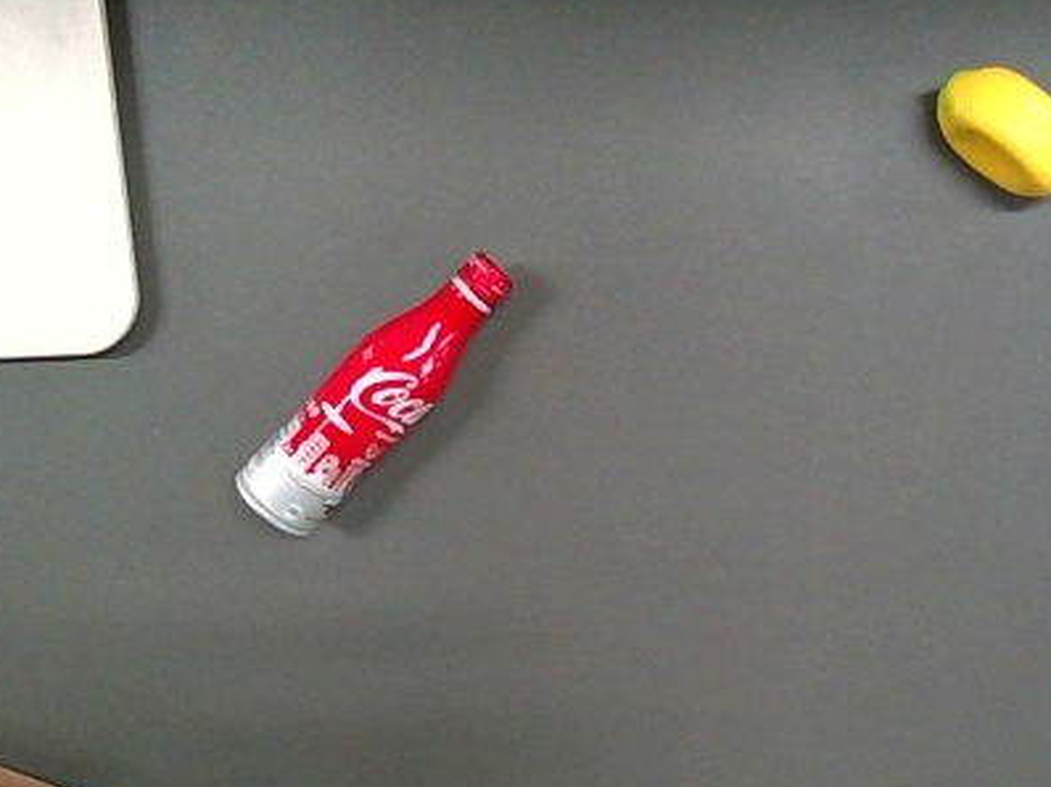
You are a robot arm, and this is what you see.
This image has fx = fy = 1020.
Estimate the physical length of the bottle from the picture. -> About 19.3cm
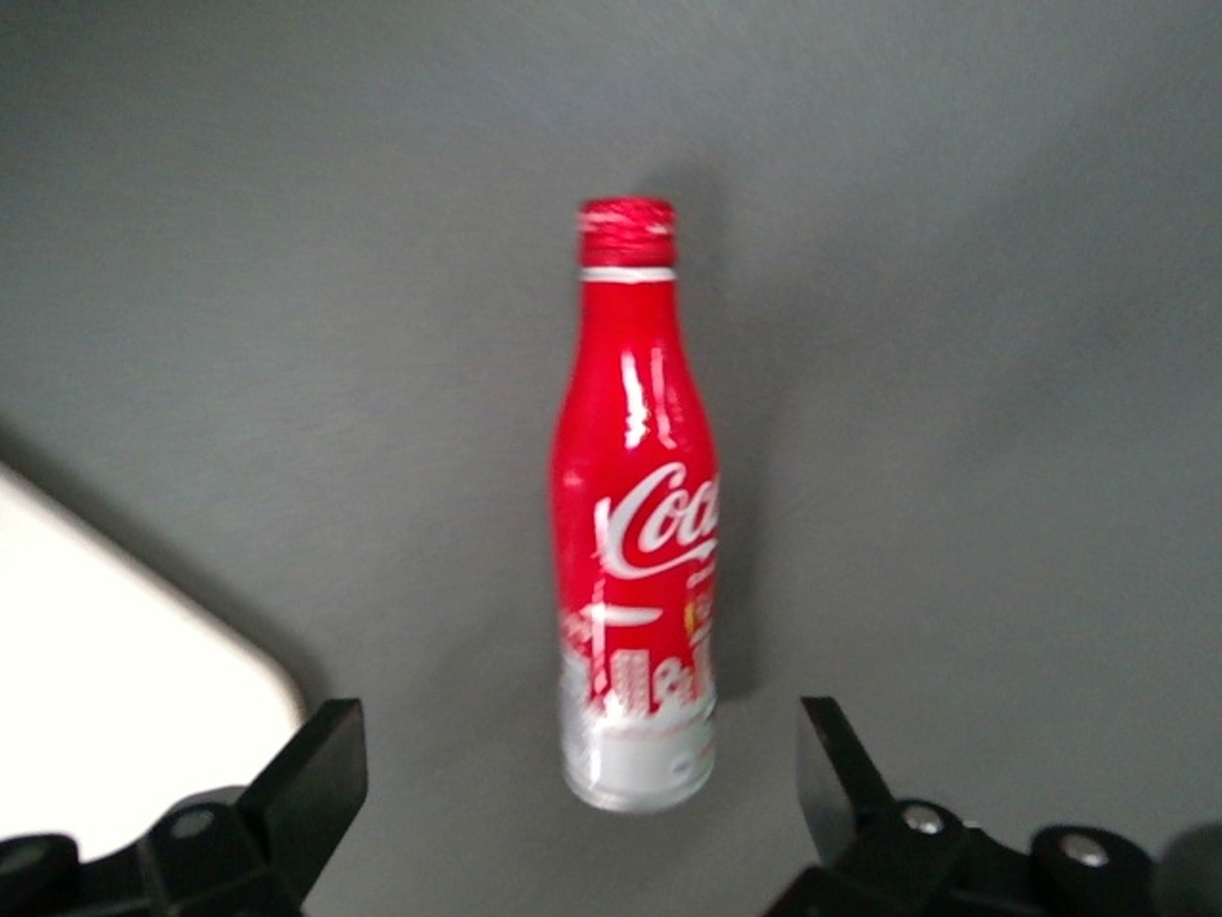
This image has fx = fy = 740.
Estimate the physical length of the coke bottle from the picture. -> About 16.9cm
